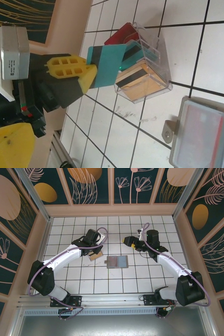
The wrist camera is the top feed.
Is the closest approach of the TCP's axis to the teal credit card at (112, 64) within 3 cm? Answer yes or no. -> no
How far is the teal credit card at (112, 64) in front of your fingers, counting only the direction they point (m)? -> 0.187 m
